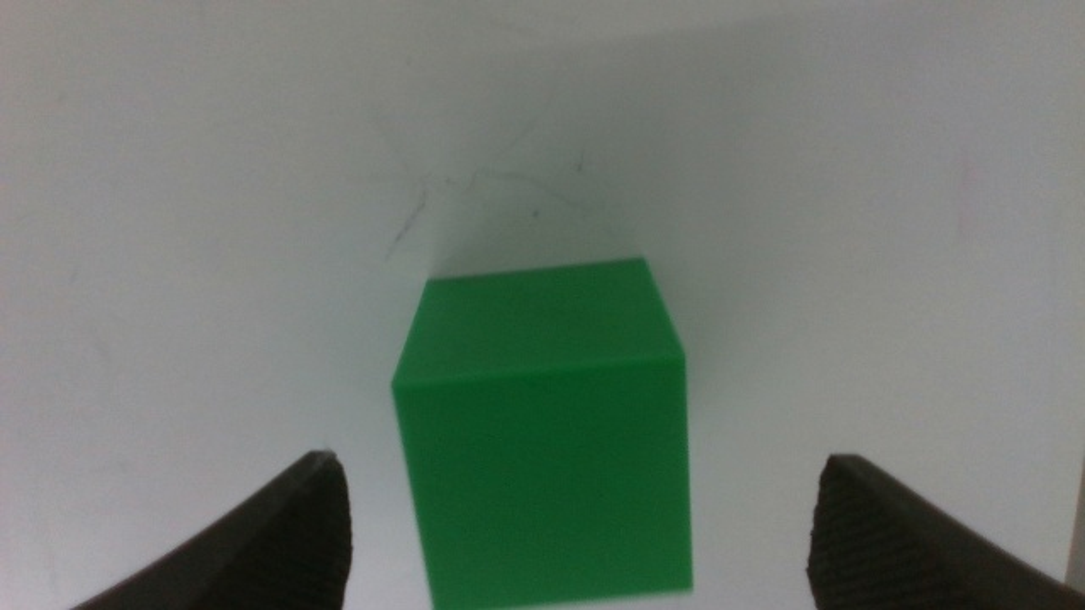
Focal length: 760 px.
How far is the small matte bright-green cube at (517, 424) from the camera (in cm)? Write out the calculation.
Actual span ≈ 4.7 cm
Edge pixels: (401, 434), (685, 410)
Span in the image = √((685 − 401)² + (434 − 410)²) = 285 px
Distance = focal length × actual span ÷ span in the image = 760 × 4.7 ÷ 285 = 12.5 cm
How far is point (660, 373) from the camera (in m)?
0.12
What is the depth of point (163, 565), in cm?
8.3
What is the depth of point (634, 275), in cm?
16.0
